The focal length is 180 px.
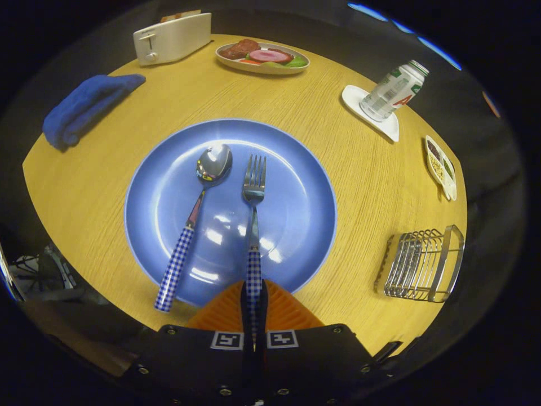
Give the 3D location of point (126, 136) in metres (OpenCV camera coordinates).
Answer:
(-0.192, -0.108, 0.179)

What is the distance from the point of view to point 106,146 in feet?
0.551

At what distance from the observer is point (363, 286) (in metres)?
0.186

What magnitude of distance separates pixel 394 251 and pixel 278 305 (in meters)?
0.190

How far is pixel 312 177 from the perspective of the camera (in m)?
0.191

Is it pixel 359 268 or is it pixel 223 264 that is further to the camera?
pixel 359 268

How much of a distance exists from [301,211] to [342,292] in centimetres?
12.0

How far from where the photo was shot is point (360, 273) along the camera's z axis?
0.190 metres

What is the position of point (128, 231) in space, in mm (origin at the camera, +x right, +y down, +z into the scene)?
(-122, 27, 124)

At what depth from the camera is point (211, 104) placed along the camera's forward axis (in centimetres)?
21.7

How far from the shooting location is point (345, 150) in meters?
0.236

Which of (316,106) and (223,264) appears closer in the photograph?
(223,264)

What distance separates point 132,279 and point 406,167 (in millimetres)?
446

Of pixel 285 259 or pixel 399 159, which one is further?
pixel 399 159

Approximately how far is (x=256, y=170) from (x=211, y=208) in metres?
0.064

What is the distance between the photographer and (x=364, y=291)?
184 mm

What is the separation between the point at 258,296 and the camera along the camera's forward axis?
0.116 metres

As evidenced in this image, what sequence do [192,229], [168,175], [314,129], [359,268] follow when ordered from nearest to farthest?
1. [192,229]
2. [168,175]
3. [359,268]
4. [314,129]

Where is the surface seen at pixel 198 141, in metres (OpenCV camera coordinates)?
(-0.076, -0.076, 0.176)

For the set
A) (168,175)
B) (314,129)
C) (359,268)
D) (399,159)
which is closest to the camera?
(168,175)

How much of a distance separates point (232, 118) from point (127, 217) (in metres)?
0.153

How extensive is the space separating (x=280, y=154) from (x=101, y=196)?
8.72 inches

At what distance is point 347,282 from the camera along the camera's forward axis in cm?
18.3
